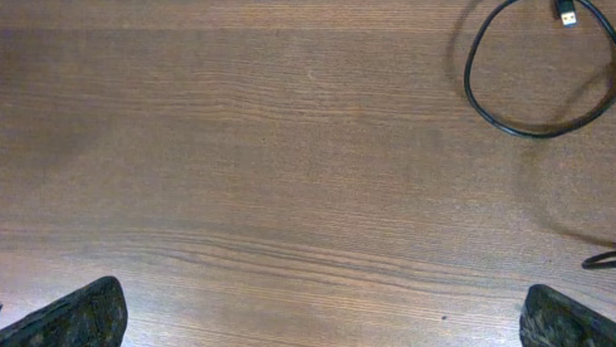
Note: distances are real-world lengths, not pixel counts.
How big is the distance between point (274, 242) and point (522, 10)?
360mm

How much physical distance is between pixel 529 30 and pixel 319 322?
0.376 metres

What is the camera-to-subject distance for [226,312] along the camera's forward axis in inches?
17.82

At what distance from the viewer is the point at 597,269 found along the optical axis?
387 mm

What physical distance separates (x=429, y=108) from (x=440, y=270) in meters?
0.168

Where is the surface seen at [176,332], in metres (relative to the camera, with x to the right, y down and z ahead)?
(-0.143, 0.174, 0.462)

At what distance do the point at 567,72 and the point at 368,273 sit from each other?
11.46 inches

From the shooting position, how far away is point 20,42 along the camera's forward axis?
519mm

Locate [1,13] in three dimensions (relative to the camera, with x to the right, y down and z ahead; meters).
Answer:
(-0.391, -0.206, 0.527)

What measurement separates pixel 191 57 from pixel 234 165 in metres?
0.138

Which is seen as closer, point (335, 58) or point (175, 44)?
point (335, 58)

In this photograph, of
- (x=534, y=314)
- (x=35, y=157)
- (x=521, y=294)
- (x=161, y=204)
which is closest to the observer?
(x=534, y=314)

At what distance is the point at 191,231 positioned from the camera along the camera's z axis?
1.524ft

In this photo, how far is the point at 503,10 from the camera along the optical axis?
0.414m

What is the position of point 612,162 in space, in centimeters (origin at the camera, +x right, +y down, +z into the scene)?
(30.3, -1.0, 38.8)

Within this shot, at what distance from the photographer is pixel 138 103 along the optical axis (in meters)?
0.485

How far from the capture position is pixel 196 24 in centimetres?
47.7

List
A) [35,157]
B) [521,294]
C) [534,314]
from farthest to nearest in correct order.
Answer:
1. [35,157]
2. [521,294]
3. [534,314]

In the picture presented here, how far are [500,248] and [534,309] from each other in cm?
34.9

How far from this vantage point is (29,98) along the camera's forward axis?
1.682ft

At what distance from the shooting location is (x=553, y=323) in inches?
3.22

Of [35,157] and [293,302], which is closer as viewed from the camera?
[293,302]

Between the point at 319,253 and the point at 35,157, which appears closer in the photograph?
the point at 319,253
